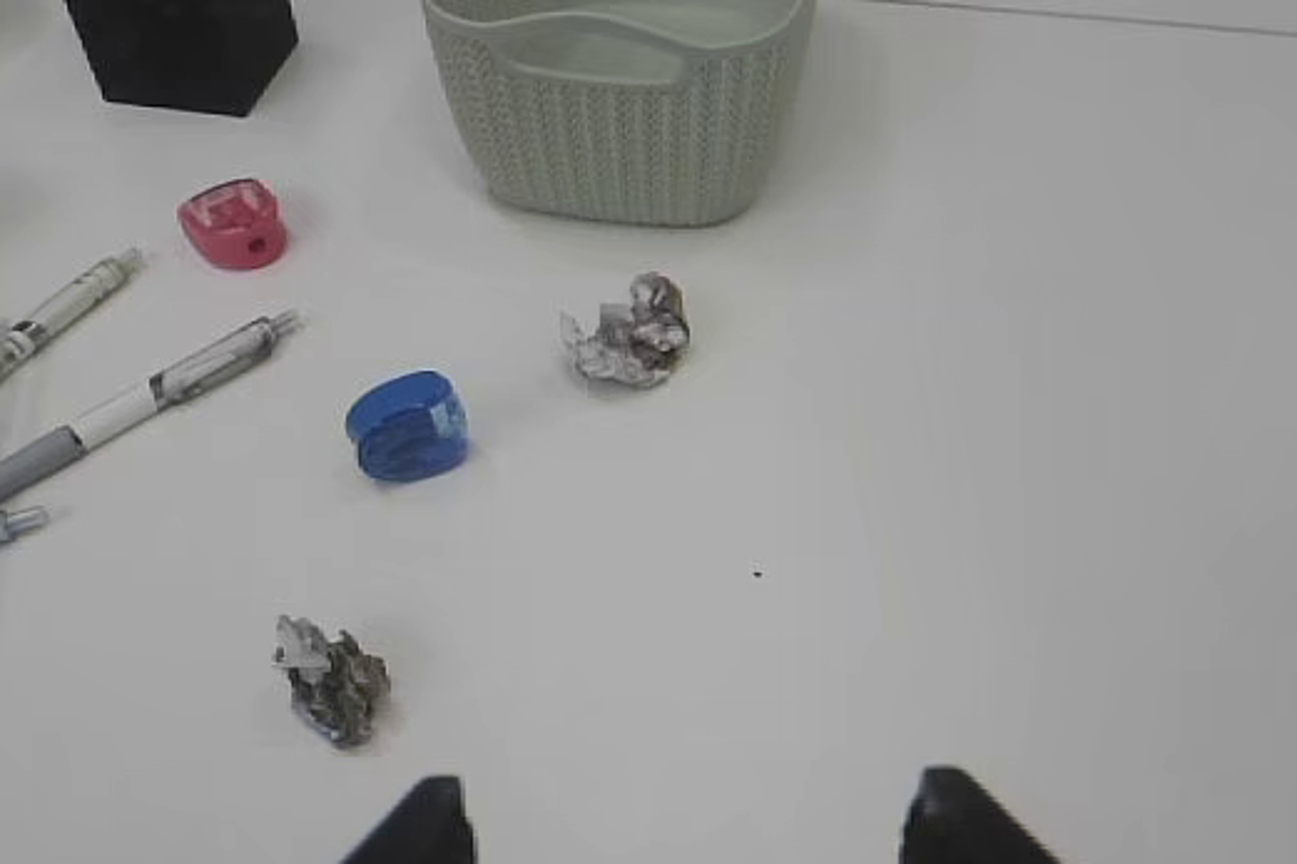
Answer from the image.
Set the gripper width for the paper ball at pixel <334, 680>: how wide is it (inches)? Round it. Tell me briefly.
The real-world width of the paper ball at pixel <334, 680> is close to 1 in.
